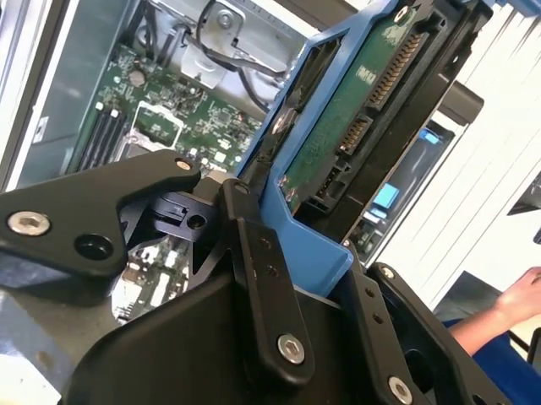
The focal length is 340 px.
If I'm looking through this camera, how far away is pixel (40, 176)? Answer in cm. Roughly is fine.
Its depth is about 42 cm.
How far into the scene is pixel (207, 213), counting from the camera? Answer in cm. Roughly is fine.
About 11 cm from the camera.
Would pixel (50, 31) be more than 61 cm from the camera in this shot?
nope
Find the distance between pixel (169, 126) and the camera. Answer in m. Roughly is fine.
Around 0.49 m.
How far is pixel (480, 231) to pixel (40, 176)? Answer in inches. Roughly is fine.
Around 29 in.
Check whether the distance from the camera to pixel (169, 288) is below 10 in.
nope
